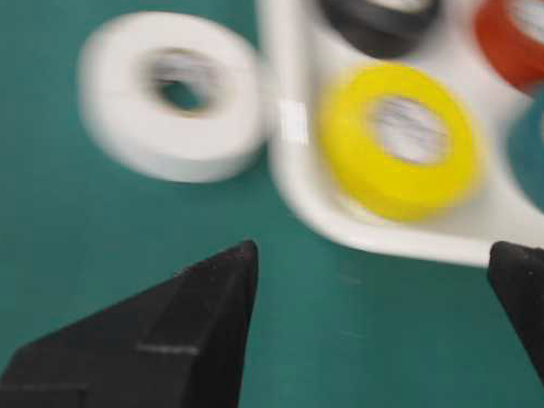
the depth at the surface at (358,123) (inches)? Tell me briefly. The estimated depth of the surface at (358,123) from the camera is 12.5 inches.
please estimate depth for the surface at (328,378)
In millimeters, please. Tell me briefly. The surface at (328,378) lies at roughly 278 millimeters from the camera.
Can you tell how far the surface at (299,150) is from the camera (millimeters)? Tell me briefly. Seen from the camera, the surface at (299,150) lies at a depth of 272 millimeters.
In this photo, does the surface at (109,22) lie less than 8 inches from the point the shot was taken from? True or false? False.
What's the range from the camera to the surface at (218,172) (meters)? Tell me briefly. The surface at (218,172) appears at a camera distance of 0.303 meters.
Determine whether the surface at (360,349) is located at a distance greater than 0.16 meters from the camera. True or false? True.
